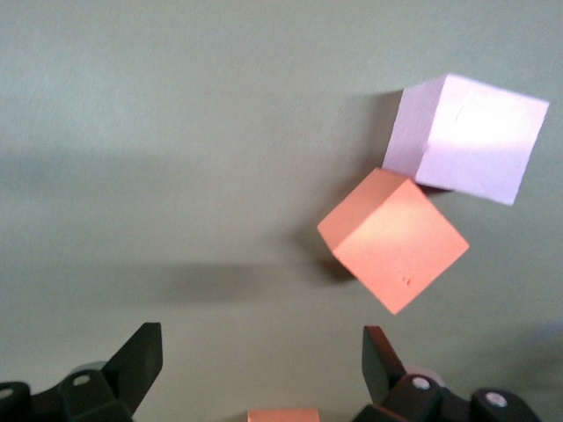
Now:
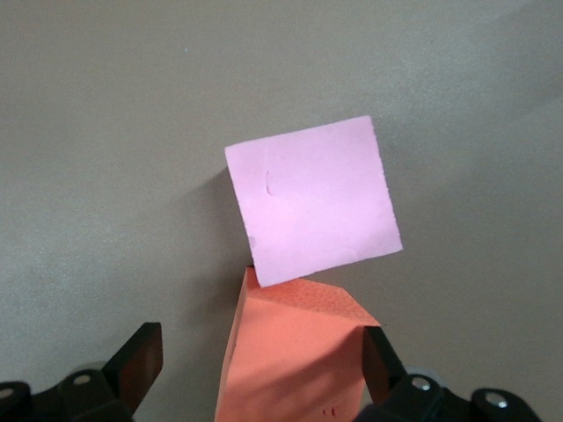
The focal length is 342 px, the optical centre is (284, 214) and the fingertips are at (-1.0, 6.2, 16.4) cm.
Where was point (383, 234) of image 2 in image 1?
[507, 188]
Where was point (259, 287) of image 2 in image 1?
[414, 180]
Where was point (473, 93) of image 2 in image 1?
out of view
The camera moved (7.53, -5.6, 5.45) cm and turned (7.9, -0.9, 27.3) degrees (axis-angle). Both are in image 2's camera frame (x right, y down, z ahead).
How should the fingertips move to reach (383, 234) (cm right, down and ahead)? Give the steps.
Same point in image 1: (507, 188)
Lens distortion: small
With the camera's turn undone = (507, 188) rotated by (-7.9, 0.9, -27.3) degrees = (484, 134)
Parallax in x = 484 - 383 = 101 px
Pixels from centre = 484 - 284 = 200 px
Depth = (focal length * move right - pixels from centre * move ahead) / parallax = (342 * 7.53 - 200 * 5.45) / 101 = (2575.26 - 1090) / 101 = 1485.26 / 101 = 14.7 cm
Right of the camera = (x - centre x) * depth / focal length = (383 - 284) * 14.7 / 342 = 4.3 cm
Down from the camera = (y - centre y) * depth / focal length = (234 - 214) * 14.7 / 342 = 0.9 cm
Offset = (right, down, depth) - fingertips = (4.3, 0.9, 14.7) - (-1.0, 6.2, 16.4) = (5.3, -5.3, -1.7) cm
Between the fingers? no
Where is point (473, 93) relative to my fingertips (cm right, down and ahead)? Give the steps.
Same point in image 1: out of view, so can't triangulate
Depth: about 20.8 cm
Right of the camera: about 11.7 cm
Down from the camera: about -7.5 cm
Offset = (right, down, depth) - fingertips = (11.7, -7.5, 20.8) - (-1.0, 6.2, 16.4) = (12.7, -13.7, 4.4) cm
Between the fingers? no
